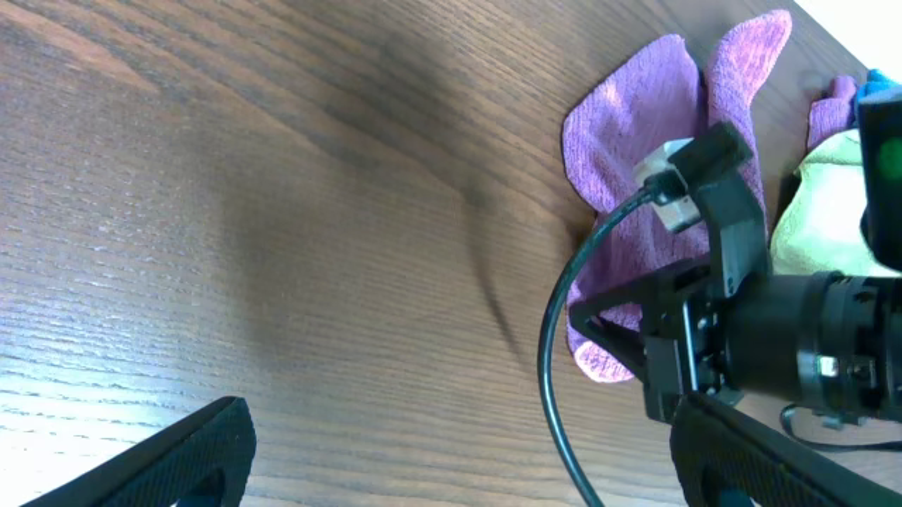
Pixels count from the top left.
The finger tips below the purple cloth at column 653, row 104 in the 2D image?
Yes.
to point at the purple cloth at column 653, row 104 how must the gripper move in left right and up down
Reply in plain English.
15.6 cm to the right and 2.0 cm up, roughly.
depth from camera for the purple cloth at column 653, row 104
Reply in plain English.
35.9 cm.
